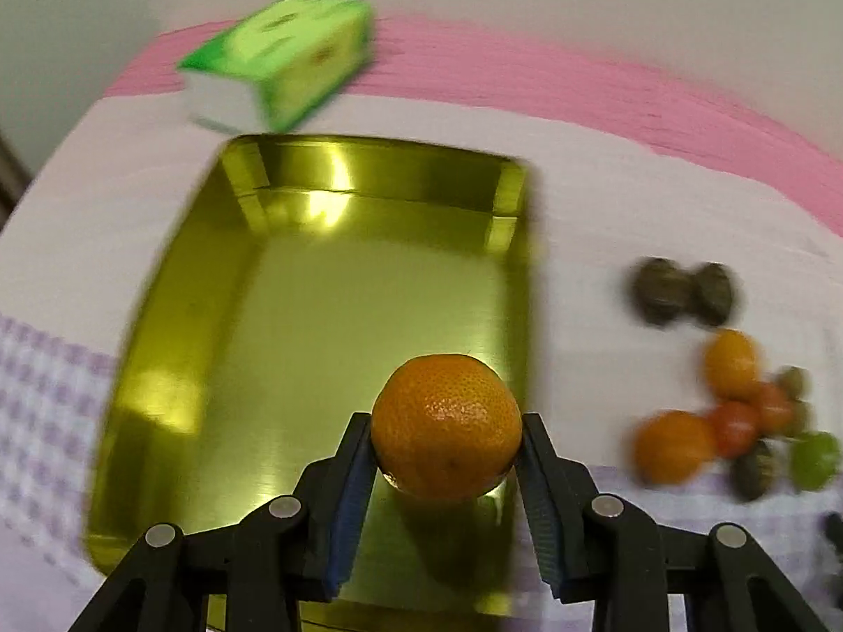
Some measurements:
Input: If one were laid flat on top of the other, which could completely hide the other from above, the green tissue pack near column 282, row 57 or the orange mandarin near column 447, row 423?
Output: the green tissue pack
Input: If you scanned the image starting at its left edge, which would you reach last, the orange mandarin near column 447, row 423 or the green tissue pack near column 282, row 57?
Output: the orange mandarin
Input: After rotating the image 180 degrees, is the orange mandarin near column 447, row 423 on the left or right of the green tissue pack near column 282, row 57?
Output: left
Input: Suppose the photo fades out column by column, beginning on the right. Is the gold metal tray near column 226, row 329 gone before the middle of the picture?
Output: no
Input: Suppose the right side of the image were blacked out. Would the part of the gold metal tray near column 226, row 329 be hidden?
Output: no
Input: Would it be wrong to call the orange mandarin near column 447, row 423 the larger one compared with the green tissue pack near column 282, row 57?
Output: yes
